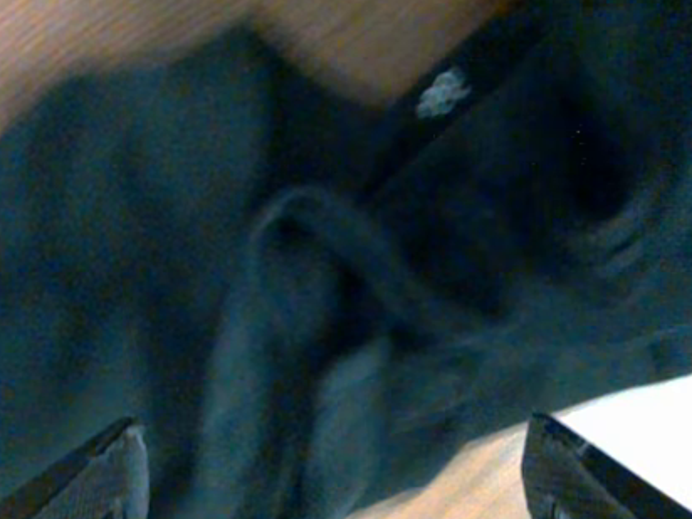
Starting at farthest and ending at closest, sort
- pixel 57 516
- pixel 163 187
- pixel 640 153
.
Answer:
pixel 163 187, pixel 640 153, pixel 57 516

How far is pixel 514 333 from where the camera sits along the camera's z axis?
0.20 meters

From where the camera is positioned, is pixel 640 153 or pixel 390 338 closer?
pixel 640 153

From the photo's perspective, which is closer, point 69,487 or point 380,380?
point 69,487

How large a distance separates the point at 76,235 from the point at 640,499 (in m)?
0.19

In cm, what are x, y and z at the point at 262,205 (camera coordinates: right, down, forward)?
(-3.1, -2.0, 20.5)

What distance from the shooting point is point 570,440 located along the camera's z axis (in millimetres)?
81

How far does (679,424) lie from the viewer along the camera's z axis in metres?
0.26

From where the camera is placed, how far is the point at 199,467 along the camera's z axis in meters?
0.21

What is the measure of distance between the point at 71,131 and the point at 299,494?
162 millimetres

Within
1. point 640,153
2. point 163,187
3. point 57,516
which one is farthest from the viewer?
point 163,187

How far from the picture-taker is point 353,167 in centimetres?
21.0

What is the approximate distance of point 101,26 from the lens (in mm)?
192

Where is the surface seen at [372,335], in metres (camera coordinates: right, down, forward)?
(0.010, 0.029, 0.210)

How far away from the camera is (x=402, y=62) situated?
21.5 centimetres

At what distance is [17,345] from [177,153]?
0.09 m

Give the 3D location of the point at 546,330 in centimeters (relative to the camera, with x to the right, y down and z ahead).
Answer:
(7.5, 2.6, 20.6)

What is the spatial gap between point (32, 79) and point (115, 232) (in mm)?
60

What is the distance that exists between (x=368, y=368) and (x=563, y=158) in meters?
0.10

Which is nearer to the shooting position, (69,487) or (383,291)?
(69,487)

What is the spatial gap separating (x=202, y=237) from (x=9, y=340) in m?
0.08

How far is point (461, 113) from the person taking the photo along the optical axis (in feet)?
0.67

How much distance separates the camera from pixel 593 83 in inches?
7.36
